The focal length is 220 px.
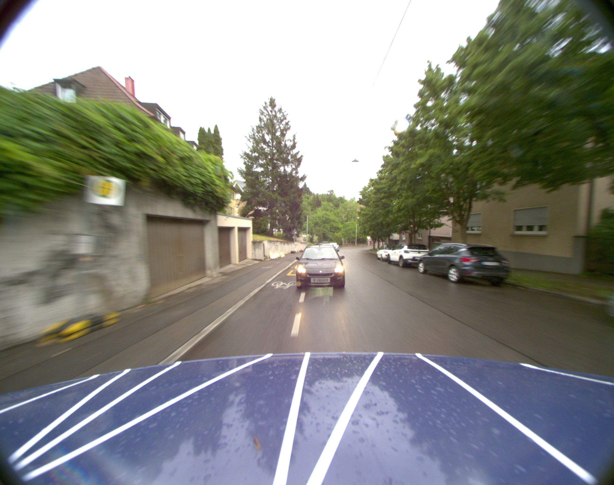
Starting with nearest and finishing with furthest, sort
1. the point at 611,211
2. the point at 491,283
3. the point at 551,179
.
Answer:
the point at 491,283
the point at 551,179
the point at 611,211

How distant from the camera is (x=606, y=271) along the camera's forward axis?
8.81 m

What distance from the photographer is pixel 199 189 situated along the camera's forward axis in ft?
23.3

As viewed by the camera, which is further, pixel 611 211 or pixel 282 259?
pixel 282 259

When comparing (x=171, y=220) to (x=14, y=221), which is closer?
(x=14, y=221)

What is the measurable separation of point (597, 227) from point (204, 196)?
54.9 ft

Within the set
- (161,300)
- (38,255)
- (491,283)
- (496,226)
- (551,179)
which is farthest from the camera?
(496,226)

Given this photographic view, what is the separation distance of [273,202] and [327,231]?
41848mm

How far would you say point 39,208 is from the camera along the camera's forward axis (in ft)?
10.5

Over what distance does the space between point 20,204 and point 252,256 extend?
43.8ft

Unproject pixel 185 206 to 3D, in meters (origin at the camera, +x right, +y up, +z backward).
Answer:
(-3.95, 1.23, -6.96)

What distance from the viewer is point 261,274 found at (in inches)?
434

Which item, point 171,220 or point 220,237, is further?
point 220,237

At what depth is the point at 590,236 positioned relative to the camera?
31.2ft

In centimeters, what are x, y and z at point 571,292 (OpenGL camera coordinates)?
(859, -155, -704)

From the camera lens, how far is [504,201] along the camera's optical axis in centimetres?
1366

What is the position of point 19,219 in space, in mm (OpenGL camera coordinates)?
(-3891, 337, -2902)

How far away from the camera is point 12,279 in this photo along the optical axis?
3.04 meters

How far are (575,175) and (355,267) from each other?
9462 millimetres

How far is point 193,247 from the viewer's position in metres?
8.02

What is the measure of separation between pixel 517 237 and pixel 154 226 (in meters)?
18.0

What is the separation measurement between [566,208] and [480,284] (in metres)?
6.30

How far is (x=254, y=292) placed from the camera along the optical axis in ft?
24.5
